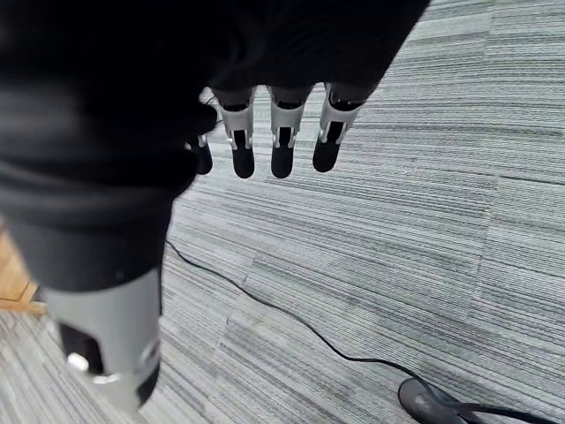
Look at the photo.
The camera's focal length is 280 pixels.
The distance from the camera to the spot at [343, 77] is 0.083 metres.
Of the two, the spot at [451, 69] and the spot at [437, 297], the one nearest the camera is the spot at [437, 297].
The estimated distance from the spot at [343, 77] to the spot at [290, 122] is 0.079 metres.
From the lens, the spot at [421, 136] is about 0.600 metres away.
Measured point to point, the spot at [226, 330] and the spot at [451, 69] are 0.784 metres apart.
